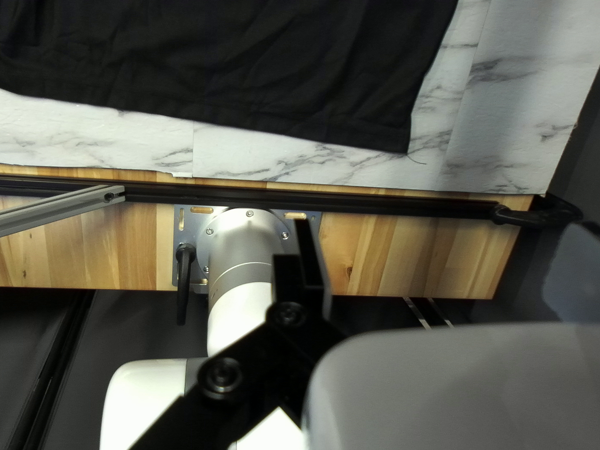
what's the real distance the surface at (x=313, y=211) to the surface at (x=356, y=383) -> 49.1 centimetres
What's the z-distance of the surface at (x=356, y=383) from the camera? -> 7.3 centimetres
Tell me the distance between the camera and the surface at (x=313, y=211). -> 56.1 centimetres
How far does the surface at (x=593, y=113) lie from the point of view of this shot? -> 58.3 centimetres
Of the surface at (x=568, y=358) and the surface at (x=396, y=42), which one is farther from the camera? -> the surface at (x=396, y=42)
